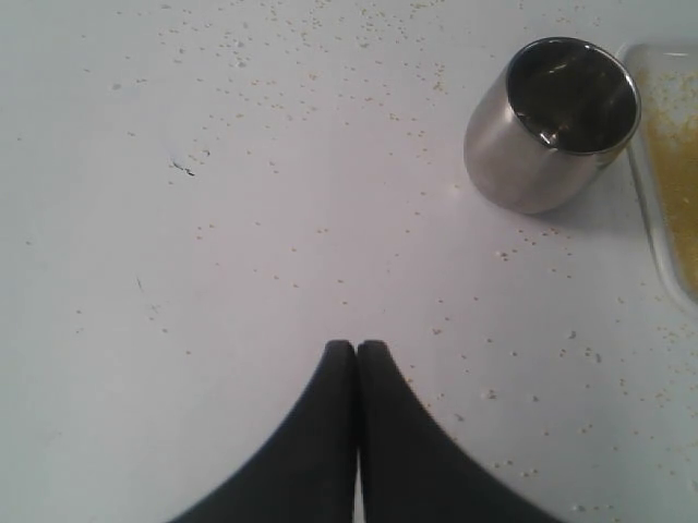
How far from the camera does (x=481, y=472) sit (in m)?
0.070

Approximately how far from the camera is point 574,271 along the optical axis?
0.300 m

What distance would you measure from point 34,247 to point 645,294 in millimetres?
325

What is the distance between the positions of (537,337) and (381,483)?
0.237m

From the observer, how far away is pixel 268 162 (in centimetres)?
30.7

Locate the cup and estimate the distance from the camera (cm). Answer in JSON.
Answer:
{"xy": [553, 122], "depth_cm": 29.9}

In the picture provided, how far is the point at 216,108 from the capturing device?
1.042ft

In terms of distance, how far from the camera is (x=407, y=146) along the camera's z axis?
1.052 feet

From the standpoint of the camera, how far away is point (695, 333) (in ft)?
0.960

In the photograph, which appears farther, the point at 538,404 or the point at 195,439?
the point at 538,404

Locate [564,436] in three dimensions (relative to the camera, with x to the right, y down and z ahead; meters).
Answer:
(0.106, 0.098, 0.265)

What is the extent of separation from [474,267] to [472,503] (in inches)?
9.47

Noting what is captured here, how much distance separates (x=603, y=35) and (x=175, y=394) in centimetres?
35.1

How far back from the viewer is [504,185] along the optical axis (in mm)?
280

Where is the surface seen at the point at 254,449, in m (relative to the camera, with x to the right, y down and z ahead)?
(-0.043, 0.098, 0.250)

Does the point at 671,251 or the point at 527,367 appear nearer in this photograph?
the point at 527,367

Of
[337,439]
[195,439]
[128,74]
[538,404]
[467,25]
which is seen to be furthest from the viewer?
[467,25]

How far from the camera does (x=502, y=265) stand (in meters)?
0.297
